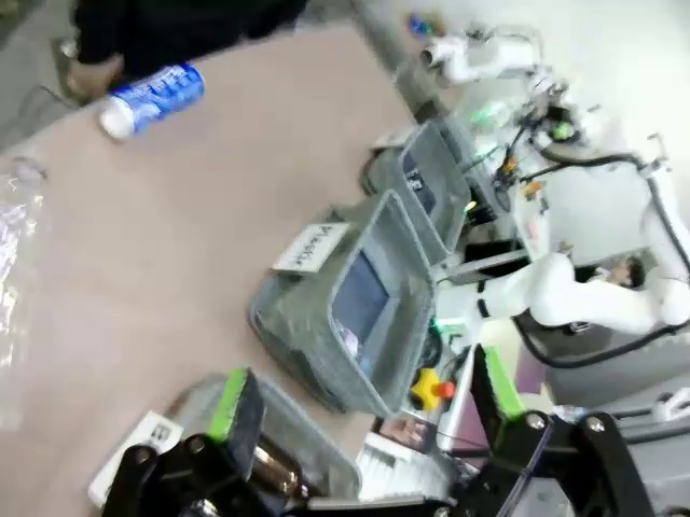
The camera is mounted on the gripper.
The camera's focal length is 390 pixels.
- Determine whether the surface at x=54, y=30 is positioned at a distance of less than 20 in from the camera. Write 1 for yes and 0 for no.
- 0
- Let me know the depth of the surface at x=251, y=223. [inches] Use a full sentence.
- Judging by eye, the surface at x=251, y=223 is 19.9 in from the camera.
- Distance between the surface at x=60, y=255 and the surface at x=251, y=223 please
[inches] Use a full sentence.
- A string stretched from the surface at x=60, y=255 to the surface at x=251, y=223 would measure 10.0 in.
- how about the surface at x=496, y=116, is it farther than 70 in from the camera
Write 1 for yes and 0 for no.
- 1
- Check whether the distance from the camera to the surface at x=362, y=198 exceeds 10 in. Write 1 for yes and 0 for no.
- 1
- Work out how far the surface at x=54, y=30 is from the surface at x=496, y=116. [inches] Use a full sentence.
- The surface at x=496, y=116 lies at a distance from the surface at x=54, y=30 of about 99.5 in.
